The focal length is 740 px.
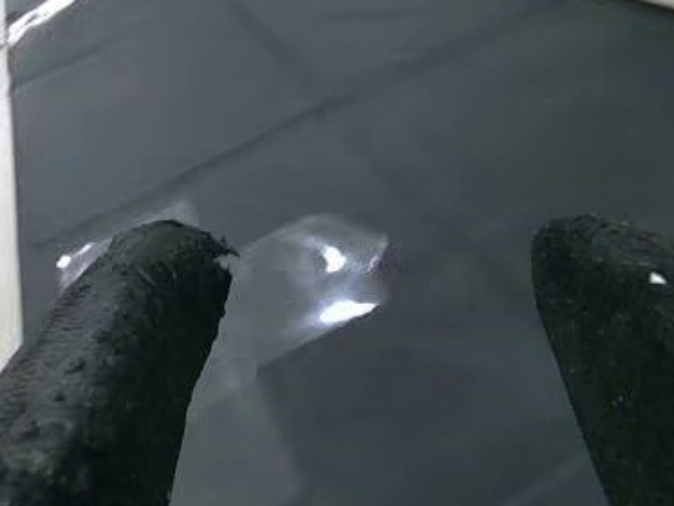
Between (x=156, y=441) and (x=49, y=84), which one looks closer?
(x=156, y=441)

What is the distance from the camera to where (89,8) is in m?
0.547

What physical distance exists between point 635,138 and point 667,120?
0.046 feet

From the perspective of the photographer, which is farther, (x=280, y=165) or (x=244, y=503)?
(x=280, y=165)

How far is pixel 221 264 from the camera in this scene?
0.336 feet

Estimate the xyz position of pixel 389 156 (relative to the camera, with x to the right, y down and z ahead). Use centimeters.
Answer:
(2.1, -3.9, 29.0)

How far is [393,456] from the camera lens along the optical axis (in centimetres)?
19.2

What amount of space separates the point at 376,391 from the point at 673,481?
141 millimetres

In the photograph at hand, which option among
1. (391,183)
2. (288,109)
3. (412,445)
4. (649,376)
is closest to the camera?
(649,376)

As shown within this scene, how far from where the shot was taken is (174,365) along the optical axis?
8.2cm

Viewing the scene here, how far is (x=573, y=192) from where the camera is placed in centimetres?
24.4

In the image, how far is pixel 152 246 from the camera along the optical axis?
8.6cm

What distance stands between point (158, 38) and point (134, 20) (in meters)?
0.052

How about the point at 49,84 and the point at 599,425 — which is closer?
the point at 599,425

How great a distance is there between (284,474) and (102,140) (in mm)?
242

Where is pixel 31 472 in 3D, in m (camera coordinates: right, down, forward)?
(-0.024, 0.017, 0.057)

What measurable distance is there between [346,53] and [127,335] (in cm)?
31.7

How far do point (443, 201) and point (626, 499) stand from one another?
18.5 centimetres

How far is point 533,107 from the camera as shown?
285 mm

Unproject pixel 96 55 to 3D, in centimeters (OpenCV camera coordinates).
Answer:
(-16.0, -13.1, 46.9)

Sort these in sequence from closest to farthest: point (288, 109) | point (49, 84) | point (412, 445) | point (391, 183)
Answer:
point (412, 445)
point (391, 183)
point (288, 109)
point (49, 84)

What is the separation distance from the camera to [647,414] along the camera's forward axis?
2.94 inches

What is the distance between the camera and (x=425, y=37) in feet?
1.163
